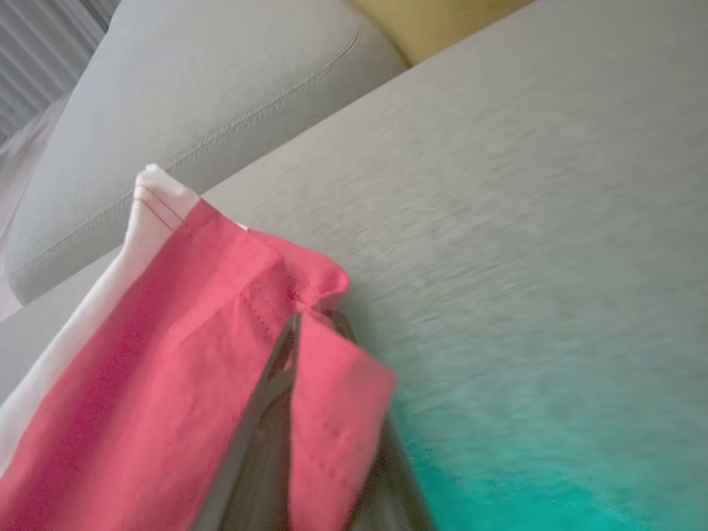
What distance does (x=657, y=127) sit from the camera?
0.128 m

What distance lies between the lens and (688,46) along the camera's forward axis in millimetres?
149

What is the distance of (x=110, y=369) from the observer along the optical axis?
0.384 ft

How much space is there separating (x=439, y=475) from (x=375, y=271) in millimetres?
67

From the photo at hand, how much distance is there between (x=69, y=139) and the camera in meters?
0.468

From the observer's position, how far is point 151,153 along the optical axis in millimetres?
375

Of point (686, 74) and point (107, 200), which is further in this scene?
point (107, 200)

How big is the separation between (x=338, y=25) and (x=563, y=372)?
42.1 cm

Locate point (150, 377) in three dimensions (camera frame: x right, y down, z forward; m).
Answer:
(-0.069, 0.038, 0.114)

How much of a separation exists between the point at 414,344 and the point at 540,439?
38 mm

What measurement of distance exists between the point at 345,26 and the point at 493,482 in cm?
43.6

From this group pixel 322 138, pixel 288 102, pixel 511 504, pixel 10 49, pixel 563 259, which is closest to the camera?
pixel 511 504

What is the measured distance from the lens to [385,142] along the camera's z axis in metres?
0.180

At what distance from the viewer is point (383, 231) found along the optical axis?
0.141 metres

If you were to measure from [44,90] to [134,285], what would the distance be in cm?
388.4

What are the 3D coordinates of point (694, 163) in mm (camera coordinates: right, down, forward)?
(99, -29, 115)

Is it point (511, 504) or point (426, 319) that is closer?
point (511, 504)

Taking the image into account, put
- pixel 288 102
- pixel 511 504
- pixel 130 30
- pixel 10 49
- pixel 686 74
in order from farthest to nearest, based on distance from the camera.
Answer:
pixel 10 49
pixel 130 30
pixel 288 102
pixel 686 74
pixel 511 504

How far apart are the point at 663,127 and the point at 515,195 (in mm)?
50

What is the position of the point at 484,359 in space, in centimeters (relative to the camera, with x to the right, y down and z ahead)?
(3.4, 2.5, 9.9)

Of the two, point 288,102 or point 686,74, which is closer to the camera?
point 686,74

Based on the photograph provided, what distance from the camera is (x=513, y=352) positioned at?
3.85 inches

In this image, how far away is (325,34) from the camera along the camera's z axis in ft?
1.287
